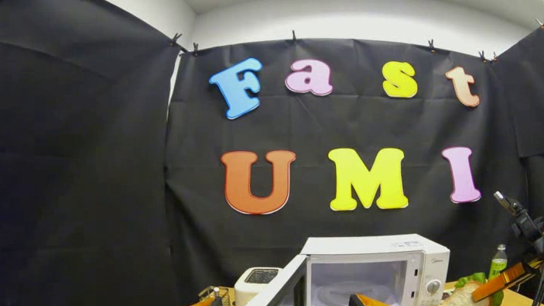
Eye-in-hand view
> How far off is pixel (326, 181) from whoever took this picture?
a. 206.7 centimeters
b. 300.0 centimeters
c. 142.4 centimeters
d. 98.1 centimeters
d
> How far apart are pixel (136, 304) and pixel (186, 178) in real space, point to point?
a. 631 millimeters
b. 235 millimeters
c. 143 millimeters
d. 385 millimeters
a
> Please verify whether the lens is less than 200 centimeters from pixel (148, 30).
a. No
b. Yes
b
